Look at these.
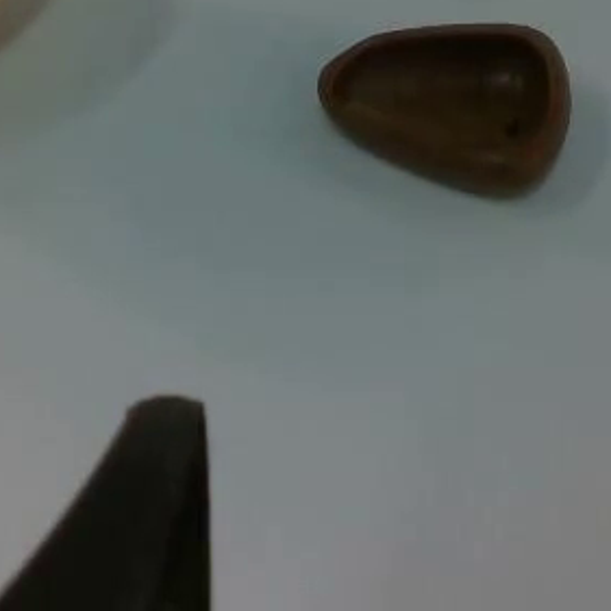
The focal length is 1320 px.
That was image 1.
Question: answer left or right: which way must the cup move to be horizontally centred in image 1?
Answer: Left

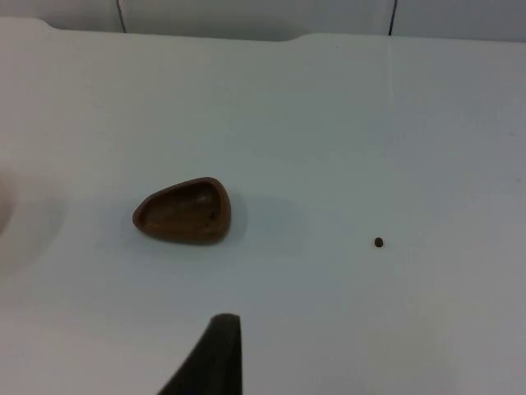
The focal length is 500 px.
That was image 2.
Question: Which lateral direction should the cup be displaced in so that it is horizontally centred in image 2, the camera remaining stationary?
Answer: Right

